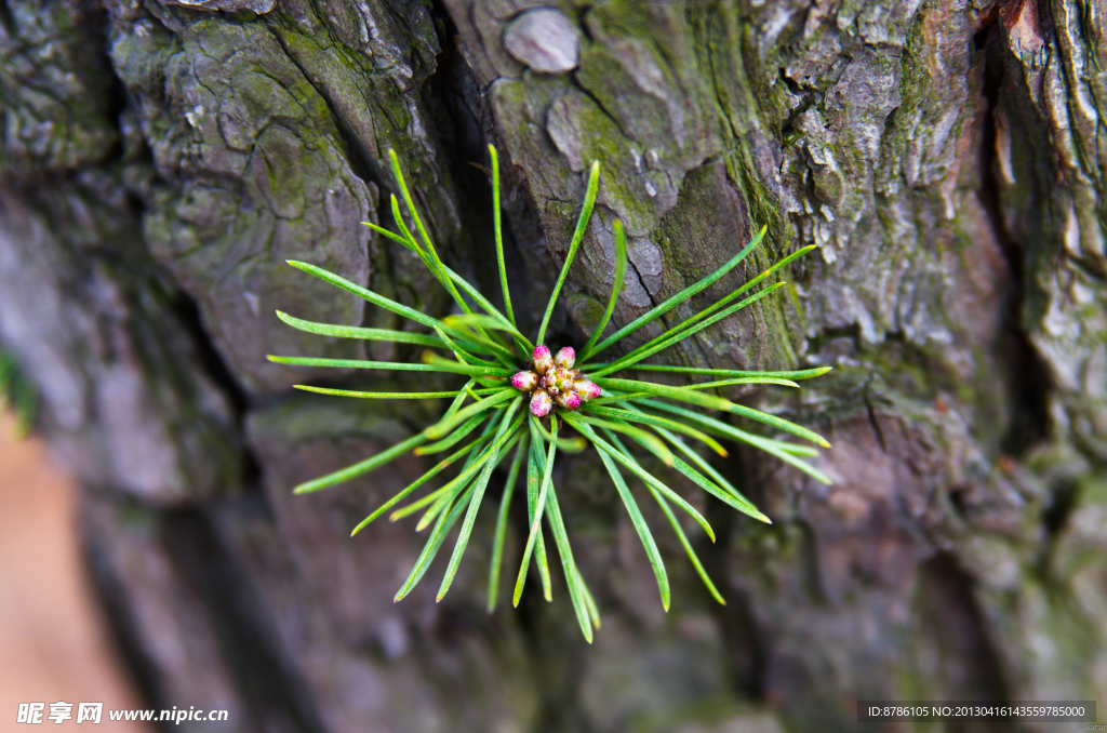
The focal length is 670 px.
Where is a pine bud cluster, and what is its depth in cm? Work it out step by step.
Pixel: (555, 382)
Edge pixels: (512, 376), (599, 390)
Size in the image = sqrt((599 - 512)^2 + (390 - 376)^2) = 88 px
True size ≈ 1.3 cm
Depth = focal length * true size / size in the image = 670 * 1.3 / 88 = 9.9 cm
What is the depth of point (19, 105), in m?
0.116
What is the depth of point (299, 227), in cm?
11.1
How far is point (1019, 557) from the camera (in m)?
0.140
